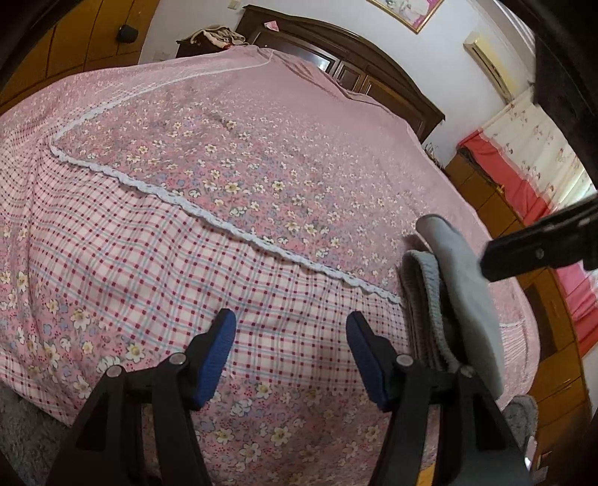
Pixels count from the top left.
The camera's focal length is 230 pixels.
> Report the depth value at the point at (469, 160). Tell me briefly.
Estimated at 2.1 m.
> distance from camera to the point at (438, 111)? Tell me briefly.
About 1.9 m.
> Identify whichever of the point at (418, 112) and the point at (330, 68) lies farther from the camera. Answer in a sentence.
That would be the point at (418, 112).
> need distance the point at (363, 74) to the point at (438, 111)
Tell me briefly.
Around 1.1 m, point to point.
